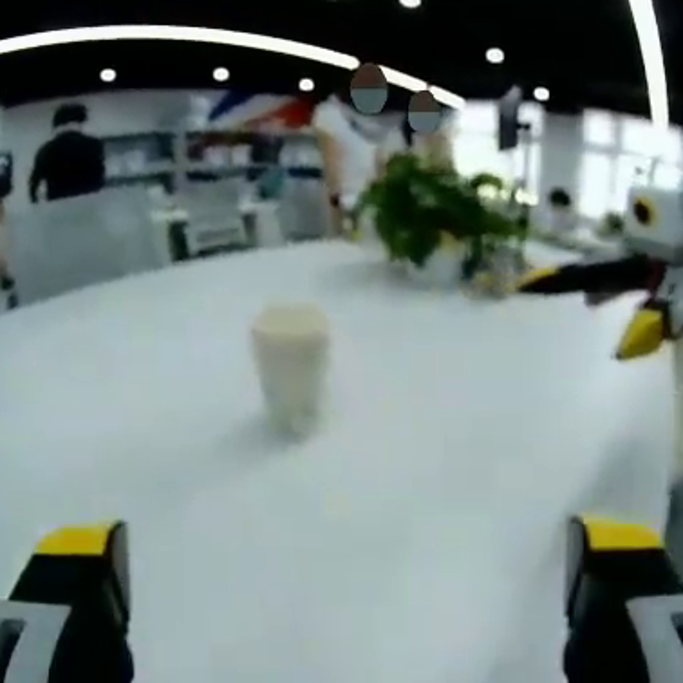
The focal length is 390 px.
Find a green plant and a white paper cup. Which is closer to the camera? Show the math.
Green plant: at (425, 205), depth ≈ 69.5 cm
White paper cup: at (288, 333), depth ≈ 32.3 cm
Depths: 32.3 < 69.5
Answer: white paper cup
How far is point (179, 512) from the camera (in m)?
0.272
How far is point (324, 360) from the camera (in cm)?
34.4
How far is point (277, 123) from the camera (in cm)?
514.4
